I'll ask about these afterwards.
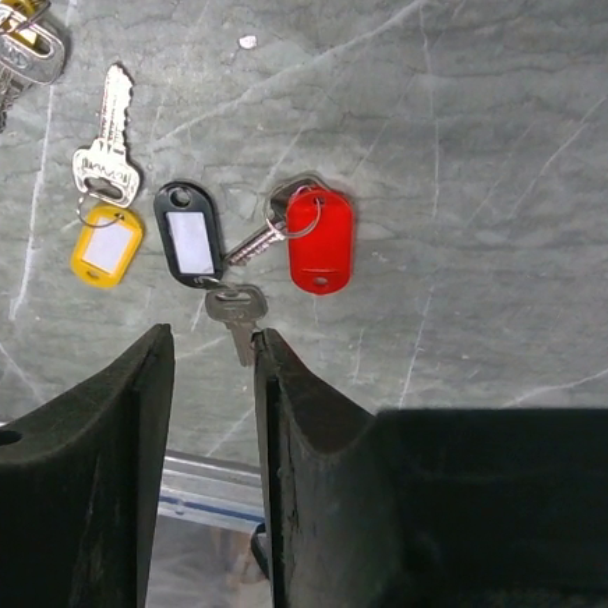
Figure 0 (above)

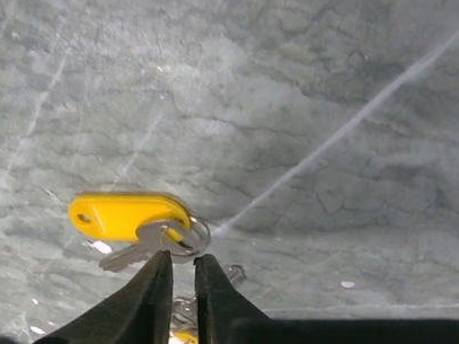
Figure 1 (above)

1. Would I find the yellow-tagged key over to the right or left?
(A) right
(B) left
(B)
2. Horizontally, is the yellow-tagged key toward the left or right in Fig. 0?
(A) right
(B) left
(B)
